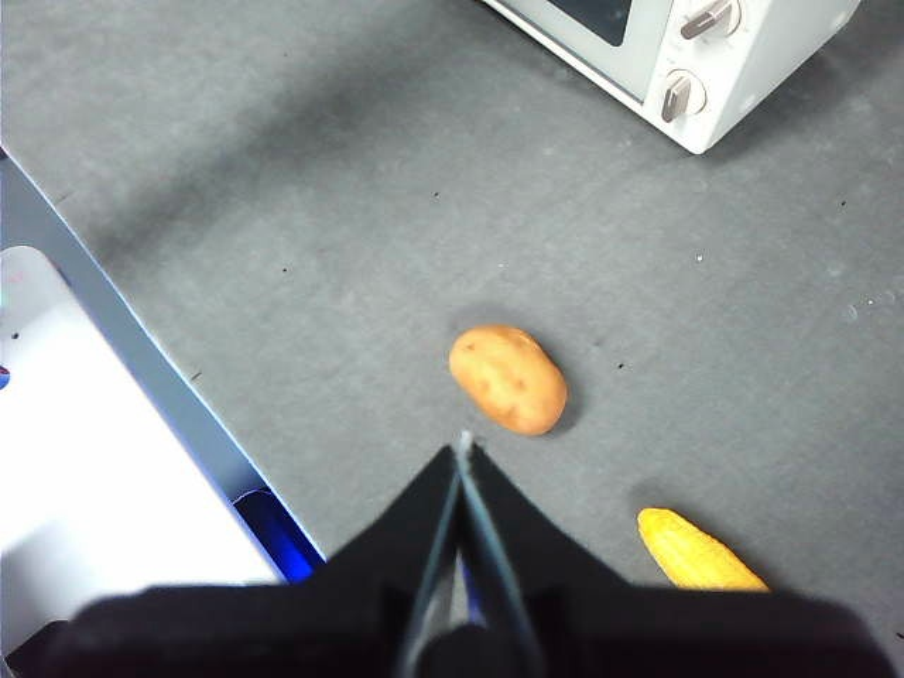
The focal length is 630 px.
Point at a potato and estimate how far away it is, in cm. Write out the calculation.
Position in the image: (500, 366)
Endpoints: (469, 330), (552, 426)
Apparent size = sqrt((552 - 469)**2 + (426 - 330)**2) = 127 px
Real size ~ 8.9 cm
Distance = focal length * real size / apparent size = 630 * 8.9 / 127 = 44.1 cm
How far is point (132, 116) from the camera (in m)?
0.59
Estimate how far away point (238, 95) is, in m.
0.60
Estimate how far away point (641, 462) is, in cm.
46.0
